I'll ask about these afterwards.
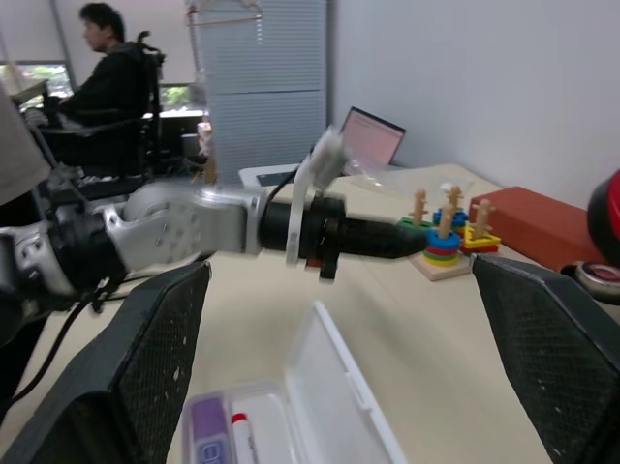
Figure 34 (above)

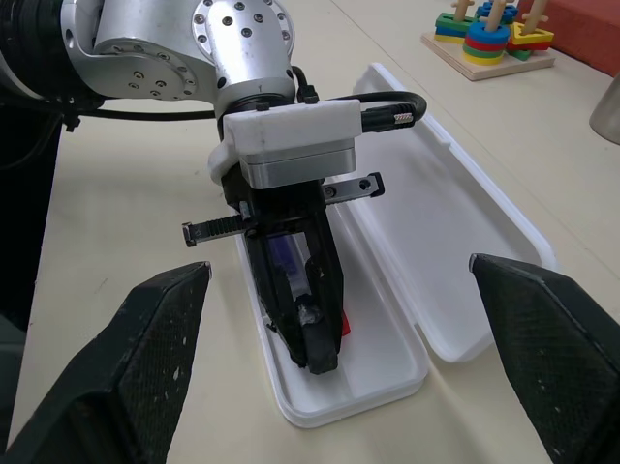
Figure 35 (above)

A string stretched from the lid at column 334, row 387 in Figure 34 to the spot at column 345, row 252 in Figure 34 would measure 10.8 centimetres.
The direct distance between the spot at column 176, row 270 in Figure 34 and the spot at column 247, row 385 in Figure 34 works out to 28.5 centimetres.
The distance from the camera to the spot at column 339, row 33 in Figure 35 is 54.0 centimetres.
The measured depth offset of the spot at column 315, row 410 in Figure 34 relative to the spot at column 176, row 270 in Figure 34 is 19.3 centimetres.
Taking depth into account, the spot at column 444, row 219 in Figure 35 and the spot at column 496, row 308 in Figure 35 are 12.5 centimetres apart.
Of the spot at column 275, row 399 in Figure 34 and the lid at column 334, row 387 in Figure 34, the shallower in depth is the lid at column 334, row 387 in Figure 34.
